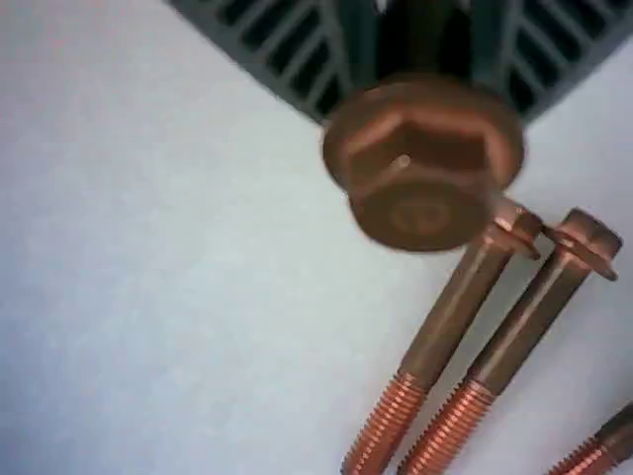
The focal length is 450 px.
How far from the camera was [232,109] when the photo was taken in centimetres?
22.9

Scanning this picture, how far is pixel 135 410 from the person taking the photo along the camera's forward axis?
241 mm

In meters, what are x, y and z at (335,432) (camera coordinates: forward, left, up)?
(0.241, -0.016, -0.107)

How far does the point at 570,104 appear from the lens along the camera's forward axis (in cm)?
22.6

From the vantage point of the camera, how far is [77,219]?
0.23 m

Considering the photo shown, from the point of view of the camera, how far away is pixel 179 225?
0.23 meters

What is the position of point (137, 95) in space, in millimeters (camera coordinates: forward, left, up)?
(229, 85, 69)

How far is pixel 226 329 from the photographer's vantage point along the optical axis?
0.24 meters

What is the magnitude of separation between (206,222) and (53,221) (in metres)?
0.08

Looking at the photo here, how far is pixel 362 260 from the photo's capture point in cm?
23.5

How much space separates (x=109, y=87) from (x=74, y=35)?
0.101ft

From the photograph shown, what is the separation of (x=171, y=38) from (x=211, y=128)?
48 mm

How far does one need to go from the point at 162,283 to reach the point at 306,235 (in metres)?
0.08

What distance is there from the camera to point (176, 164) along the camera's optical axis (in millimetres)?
232
